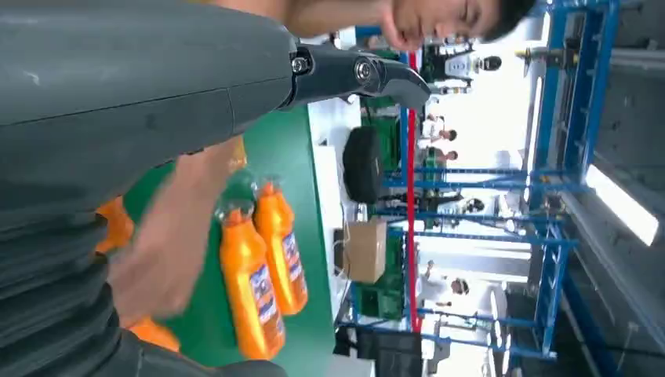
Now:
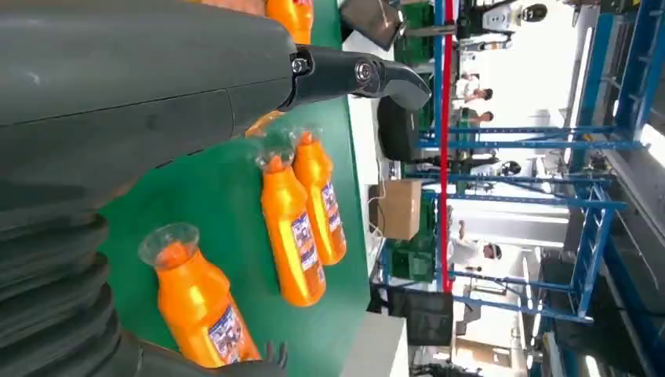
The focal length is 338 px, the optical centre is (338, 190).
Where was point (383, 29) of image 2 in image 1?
hidden
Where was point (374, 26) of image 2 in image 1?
hidden
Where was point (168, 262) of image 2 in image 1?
hidden
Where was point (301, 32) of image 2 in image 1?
hidden
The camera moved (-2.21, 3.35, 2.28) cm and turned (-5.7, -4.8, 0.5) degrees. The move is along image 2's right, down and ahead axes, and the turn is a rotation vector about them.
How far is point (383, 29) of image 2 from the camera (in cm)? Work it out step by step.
In image 1: hidden, so can't triangulate
Estimated depth ≈ 96.6 cm
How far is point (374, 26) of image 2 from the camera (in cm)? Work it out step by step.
In image 1: hidden, so can't triangulate
Estimated depth ≈ 93.7 cm
